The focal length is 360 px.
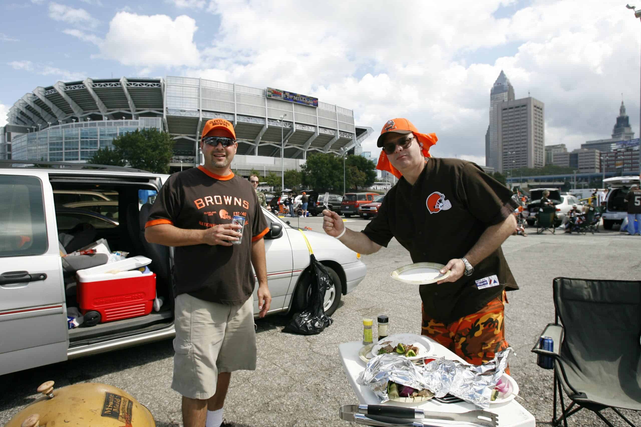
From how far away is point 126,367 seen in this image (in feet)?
11.1

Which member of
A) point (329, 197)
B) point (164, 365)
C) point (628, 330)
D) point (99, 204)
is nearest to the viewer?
point (628, 330)

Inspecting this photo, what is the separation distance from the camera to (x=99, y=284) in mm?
3197

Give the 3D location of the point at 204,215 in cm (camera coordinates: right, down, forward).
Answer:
(-67, 1, 212)

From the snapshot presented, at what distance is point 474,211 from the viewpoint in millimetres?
1896

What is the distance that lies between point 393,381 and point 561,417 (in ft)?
4.85

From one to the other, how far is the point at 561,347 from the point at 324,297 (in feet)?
7.91

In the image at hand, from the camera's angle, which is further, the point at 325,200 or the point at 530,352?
the point at 325,200

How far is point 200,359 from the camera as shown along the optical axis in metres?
2.06

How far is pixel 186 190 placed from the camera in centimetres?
212

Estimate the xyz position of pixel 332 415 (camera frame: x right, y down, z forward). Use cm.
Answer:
(8, 145, 261)

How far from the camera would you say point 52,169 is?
3.11 metres

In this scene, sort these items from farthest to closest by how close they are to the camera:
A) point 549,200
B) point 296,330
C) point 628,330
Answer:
point 549,200
point 296,330
point 628,330

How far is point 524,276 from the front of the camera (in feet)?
22.9

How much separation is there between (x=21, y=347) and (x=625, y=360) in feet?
14.1

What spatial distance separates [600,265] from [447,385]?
858 cm

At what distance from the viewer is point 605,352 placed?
2.62 metres

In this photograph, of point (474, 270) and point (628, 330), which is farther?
point (628, 330)

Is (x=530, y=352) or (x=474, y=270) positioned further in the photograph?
(x=530, y=352)

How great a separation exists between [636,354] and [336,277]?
2.86 m

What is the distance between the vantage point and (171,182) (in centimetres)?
213

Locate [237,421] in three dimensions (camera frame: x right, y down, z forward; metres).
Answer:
(-0.58, 1.45, 2.54)

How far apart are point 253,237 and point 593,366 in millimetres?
2548
